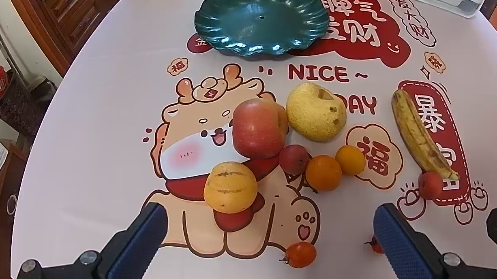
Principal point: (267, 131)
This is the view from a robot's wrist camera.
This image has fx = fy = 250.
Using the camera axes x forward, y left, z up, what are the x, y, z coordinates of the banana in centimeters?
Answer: 26.6, -19.0, -1.4
